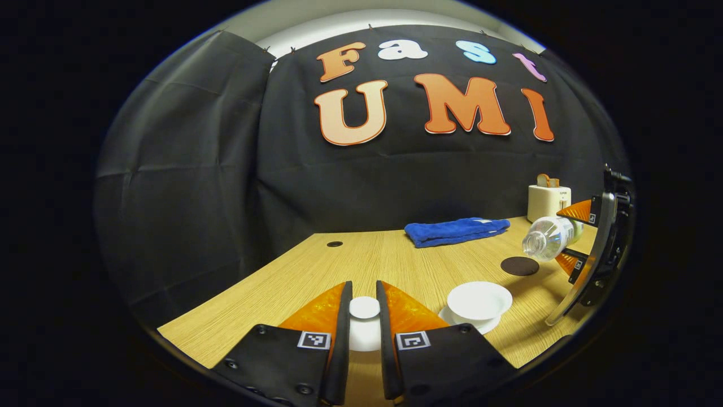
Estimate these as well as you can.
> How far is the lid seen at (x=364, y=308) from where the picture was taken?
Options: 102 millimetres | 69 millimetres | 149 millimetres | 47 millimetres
102 millimetres
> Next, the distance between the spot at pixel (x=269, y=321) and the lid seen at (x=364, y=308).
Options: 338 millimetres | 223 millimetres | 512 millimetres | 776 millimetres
223 millimetres
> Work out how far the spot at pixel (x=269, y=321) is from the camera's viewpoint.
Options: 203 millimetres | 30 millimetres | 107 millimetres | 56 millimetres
203 millimetres
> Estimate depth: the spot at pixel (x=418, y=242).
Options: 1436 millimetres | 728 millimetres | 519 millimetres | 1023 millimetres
519 millimetres
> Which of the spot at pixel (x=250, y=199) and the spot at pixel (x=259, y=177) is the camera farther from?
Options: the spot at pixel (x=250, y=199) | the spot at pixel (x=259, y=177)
the spot at pixel (x=259, y=177)
